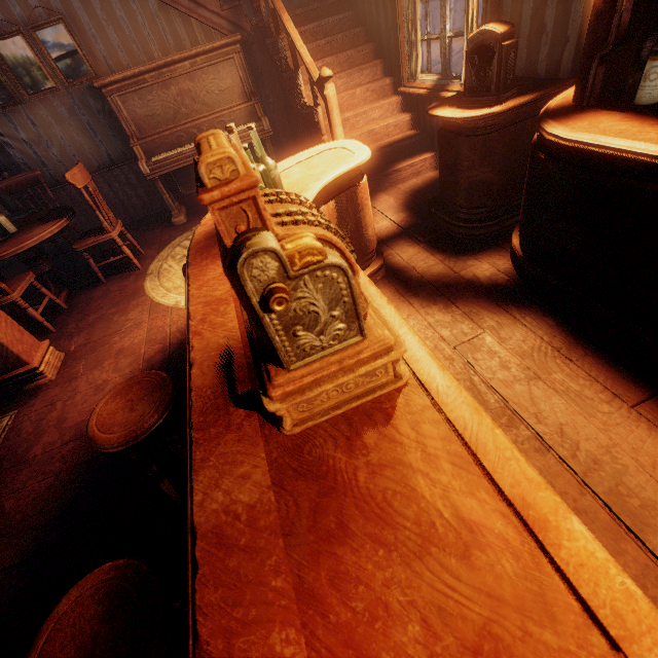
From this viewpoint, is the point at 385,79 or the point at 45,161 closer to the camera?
the point at 385,79

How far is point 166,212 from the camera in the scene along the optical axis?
5.68 m

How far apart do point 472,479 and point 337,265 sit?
1.70 feet

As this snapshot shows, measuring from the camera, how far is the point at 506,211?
2.88 meters

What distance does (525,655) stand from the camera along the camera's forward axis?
0.49m

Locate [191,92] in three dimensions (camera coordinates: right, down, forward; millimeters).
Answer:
(-1913, -3303, 4586)

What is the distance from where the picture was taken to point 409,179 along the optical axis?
421 centimetres

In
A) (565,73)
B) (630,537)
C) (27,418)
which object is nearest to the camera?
(630,537)

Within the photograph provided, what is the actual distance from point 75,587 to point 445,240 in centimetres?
320

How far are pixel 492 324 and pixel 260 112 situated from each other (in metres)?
4.59

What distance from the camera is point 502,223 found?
2.88 meters

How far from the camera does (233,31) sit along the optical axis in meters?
4.73

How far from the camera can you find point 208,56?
4.43 meters

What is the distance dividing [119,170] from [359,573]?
6.51 m

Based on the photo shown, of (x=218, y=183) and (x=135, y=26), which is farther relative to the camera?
(x=135, y=26)

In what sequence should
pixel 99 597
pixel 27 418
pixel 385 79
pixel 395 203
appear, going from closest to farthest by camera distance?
pixel 99 597, pixel 27 418, pixel 395 203, pixel 385 79

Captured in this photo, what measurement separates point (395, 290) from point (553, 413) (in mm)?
1408

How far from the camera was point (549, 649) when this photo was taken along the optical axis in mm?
490

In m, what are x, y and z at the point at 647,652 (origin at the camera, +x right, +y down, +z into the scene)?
(0.44, 0.45, 0.46)

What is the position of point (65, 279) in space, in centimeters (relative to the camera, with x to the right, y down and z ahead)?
(-341, -64, 425)

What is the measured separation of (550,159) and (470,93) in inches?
40.2

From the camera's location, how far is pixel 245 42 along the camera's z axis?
4.84 metres

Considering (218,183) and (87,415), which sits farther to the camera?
(87,415)
